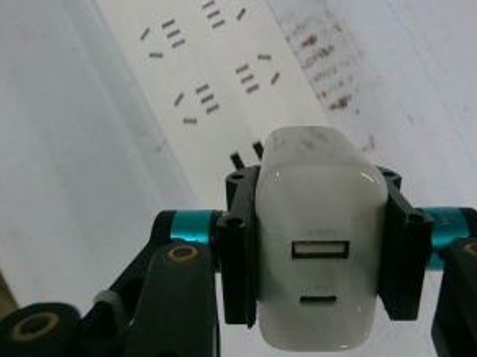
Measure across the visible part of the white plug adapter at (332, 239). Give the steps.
True size ≈ 3.1 cm
Edges: (259, 239), (381, 239)
Apparent size = 381 - 259 = 122 px
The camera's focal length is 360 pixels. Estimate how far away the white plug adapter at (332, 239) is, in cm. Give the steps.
Distance from the camera = focal length × true size / apparent size = 360 × 3.1 / 122 = 9.1 cm
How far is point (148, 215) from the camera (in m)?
0.224
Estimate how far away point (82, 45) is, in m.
0.225
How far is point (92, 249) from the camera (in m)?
0.221
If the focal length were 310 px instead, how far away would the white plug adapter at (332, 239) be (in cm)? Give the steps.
Distance from the camera = focal length × true size / apparent size = 310 × 3.1 / 122 = 7.9 cm
